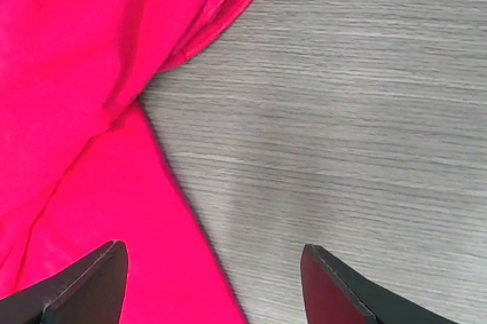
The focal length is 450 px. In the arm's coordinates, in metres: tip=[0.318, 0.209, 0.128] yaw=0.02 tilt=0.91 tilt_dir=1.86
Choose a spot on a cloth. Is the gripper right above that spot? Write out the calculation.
Cloth: at (38, 30)
Spot straight below the gripper: (277, 230)
Gap right in the image ≈ -0.111 m
Gap up in the image ≈ 0.104 m
Image right, in the arm's axes = (cos(yaw), sin(yaw)) = (cos(0.02), sin(0.02)) = (1.000, 0.020)
Image up, in the arm's axes = (-sin(yaw), cos(yaw)) = (-0.020, 1.000)
Move = gap right × image right + gap up × image up = -0.111 × (1.000, 0.020) + 0.104 × (-0.020, 1.000) = (-0.113, 0.102) m
Goal = tip + move = (0.318, 0.209) + (-0.113, 0.102) = (0.205, 0.311) m
Distance to move = √((-0.113)² + 0.102²) = 0.152 m
Lined up (within 0.02 m)? 0.152 ≥ 0.02, so no
